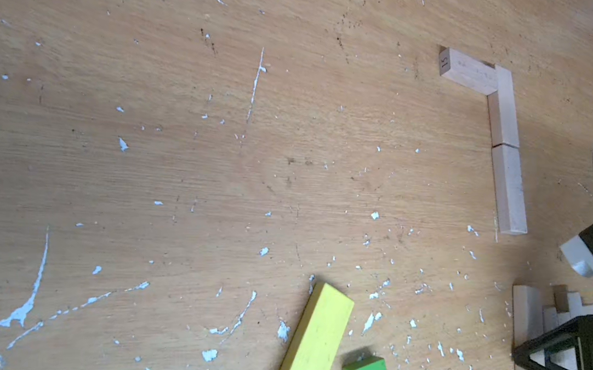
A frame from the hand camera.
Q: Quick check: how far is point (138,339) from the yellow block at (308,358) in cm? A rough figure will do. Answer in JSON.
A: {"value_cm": 11}
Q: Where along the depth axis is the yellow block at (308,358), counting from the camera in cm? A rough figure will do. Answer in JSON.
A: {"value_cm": 24}
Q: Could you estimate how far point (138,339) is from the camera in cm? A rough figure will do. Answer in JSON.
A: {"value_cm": 21}
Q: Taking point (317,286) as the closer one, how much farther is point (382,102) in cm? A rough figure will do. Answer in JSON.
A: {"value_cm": 8}
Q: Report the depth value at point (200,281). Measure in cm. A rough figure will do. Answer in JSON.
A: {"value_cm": 23}
